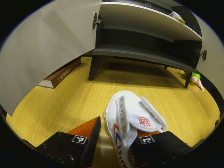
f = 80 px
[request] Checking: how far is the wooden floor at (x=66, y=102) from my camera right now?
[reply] around 20.2 centimeters
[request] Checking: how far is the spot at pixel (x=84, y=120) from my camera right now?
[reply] around 16.3 centimeters
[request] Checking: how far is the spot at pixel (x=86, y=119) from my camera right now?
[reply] around 16.9 centimeters
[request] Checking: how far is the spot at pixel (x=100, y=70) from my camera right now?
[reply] around 37.8 centimeters
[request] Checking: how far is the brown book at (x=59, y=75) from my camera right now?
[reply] around 26.9 centimeters
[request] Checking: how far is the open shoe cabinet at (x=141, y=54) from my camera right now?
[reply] around 23.0 centimeters
